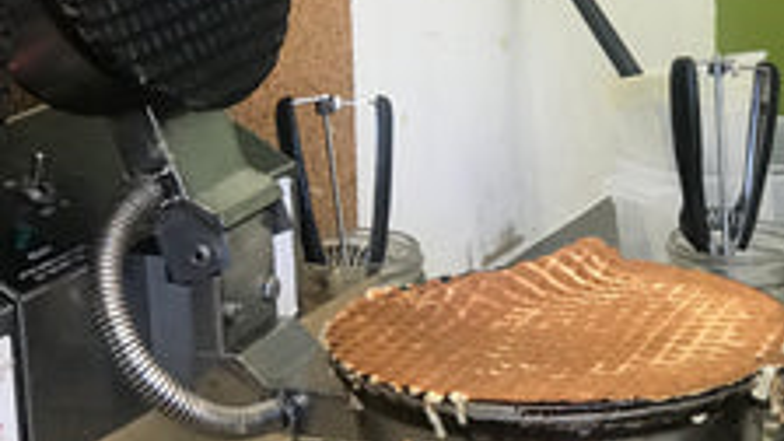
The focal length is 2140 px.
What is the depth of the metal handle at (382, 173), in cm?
157.5
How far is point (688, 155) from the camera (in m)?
1.859
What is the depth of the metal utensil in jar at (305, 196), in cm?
155.6
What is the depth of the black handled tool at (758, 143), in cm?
189.0
